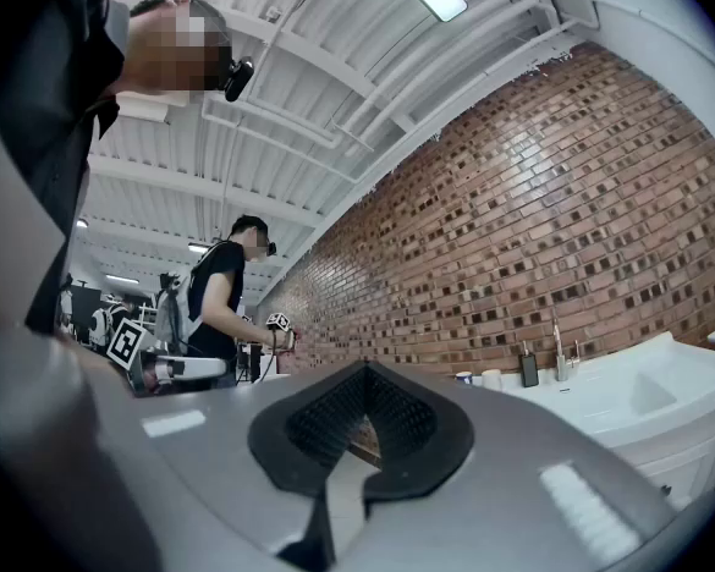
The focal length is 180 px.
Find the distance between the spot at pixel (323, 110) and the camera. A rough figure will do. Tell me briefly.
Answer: It's 1.2 metres away.
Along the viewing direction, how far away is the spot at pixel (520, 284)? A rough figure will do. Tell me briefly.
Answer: Approximately 0.7 metres.
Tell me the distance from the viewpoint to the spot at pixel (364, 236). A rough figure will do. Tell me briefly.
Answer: Estimated at 1.7 metres.
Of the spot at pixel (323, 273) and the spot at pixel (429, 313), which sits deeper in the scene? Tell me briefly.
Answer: Looks like the spot at pixel (323, 273).
